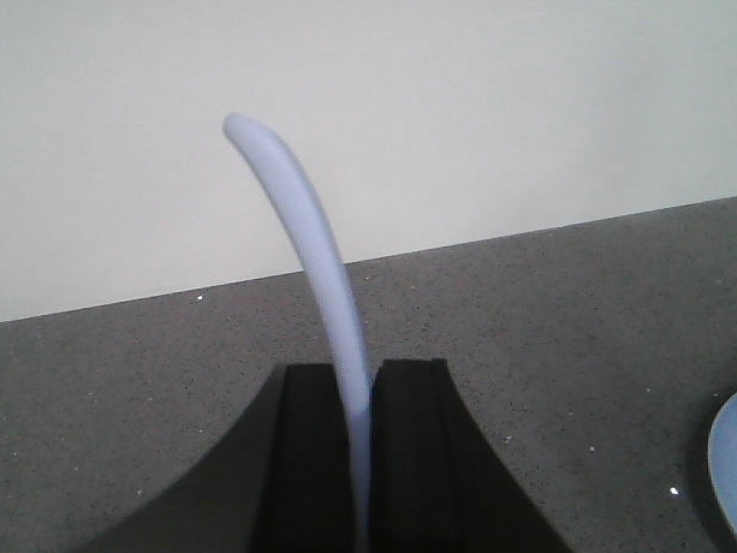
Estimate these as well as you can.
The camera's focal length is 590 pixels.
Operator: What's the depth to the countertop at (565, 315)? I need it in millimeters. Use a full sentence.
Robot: As far as I can tell, the countertop at (565, 315) is 563 millimetres from the camera.
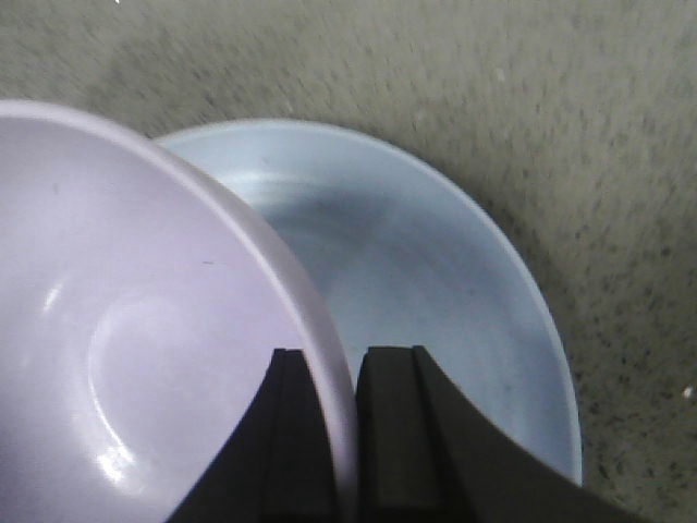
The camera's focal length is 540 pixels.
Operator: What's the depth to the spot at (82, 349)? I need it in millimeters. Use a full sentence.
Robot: As far as I can tell, the spot at (82, 349) is 165 millimetres from the camera.
